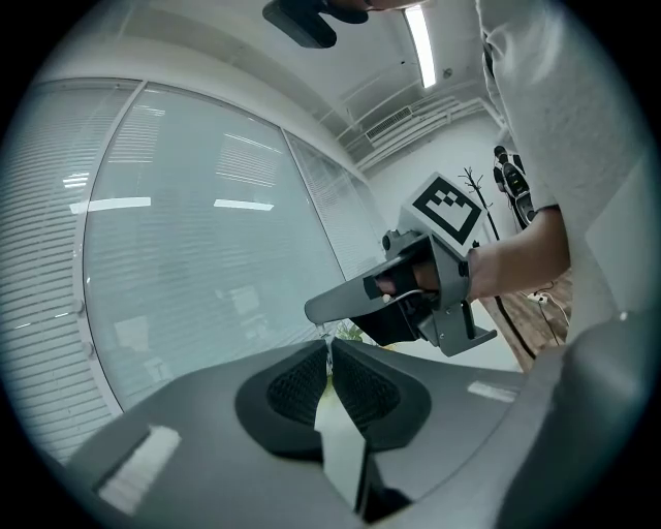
Looking through the camera, the spot at pixel (304, 236) is about 82.1 centimeters away.
The camera sees the spot at pixel (464, 282) at a depth of 9.7 centimeters.
A string stretched from the spot at pixel (348, 288) to the spot at pixel (464, 282) would measure 9.3 centimeters.
Comparing how far the spot at pixel (296, 228) and the spot at pixel (408, 282) are from the camera, the farther is the spot at pixel (296, 228).
The segment joining the spot at pixel (451, 166) and the spot at pixel (296, 228) has a length of 315.3 centimeters.
In the depth comparison of the spot at pixel (238, 297) and the spot at pixel (451, 166), the closer one is the spot at pixel (238, 297).
The distance from the spot at pixel (408, 282) to the spot at pixel (238, 297) is 50.8 centimeters.
